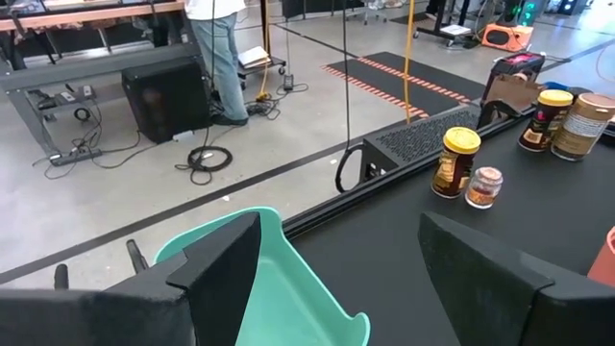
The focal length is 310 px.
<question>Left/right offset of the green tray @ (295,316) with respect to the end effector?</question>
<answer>2.7 cm to the left</answer>
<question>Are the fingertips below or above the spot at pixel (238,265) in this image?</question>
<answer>above</answer>
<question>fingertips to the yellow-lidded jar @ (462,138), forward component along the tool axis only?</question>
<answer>roughly 35.1 cm</answer>
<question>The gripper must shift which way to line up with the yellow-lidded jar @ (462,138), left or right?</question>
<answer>right</answer>
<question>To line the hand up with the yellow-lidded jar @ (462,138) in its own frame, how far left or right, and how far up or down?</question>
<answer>21.2 cm to the right, 4.8 cm down</answer>
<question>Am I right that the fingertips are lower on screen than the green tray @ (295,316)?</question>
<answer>nope</answer>
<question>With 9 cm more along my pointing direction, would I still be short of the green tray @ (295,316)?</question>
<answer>yep</answer>
